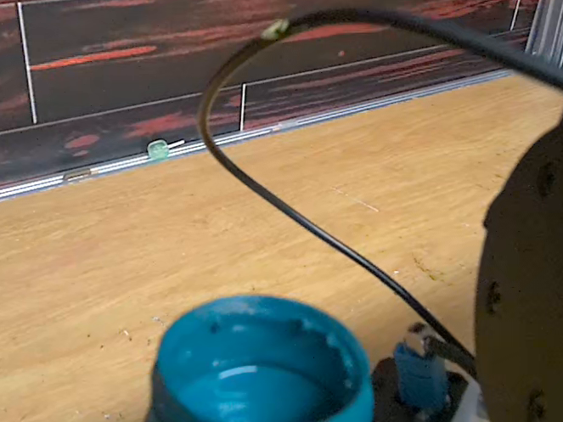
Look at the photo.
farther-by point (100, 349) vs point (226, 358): 27.5 centimeters.
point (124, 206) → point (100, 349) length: 15.1 centimeters.
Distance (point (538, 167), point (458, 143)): 52.5 centimeters.
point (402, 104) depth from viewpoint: 69.1 centimeters.
